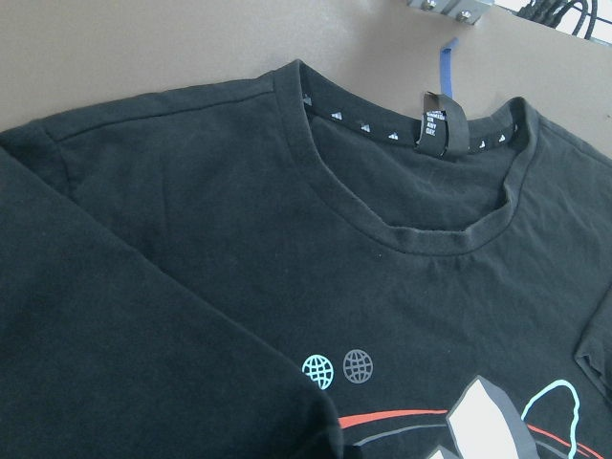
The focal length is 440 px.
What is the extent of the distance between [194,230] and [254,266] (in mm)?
35

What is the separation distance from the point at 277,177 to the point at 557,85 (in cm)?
27.7

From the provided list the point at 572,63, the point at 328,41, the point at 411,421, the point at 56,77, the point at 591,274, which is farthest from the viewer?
the point at 572,63

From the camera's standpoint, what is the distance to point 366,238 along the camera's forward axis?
0.846 feet

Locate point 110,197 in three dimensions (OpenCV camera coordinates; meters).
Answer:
(-0.094, -0.017, 0.213)

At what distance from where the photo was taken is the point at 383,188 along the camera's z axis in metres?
0.274

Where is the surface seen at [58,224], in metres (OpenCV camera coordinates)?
(-0.113, -0.004, 0.202)

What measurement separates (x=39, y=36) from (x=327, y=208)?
0.171m

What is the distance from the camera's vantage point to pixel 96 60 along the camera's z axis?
0.230m

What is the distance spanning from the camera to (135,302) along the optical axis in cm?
20.1

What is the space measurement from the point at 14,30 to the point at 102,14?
43 mm

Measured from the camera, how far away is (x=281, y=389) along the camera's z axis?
0.209m

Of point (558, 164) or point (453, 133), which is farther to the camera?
point (558, 164)

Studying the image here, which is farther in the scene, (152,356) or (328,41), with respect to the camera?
(328,41)

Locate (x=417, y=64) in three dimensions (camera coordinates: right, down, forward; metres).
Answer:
(0.079, -0.119, 0.317)

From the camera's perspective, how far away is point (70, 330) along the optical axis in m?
0.188

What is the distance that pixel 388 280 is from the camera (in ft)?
0.846

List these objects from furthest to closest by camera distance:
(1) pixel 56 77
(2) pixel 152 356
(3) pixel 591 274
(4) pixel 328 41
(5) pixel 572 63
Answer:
(5) pixel 572 63 > (3) pixel 591 274 > (4) pixel 328 41 > (1) pixel 56 77 > (2) pixel 152 356

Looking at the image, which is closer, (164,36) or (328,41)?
(164,36)

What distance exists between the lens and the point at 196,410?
0.196m

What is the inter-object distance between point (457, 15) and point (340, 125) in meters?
0.145

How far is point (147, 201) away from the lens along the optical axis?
219 mm

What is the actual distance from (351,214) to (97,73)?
0.506 ft
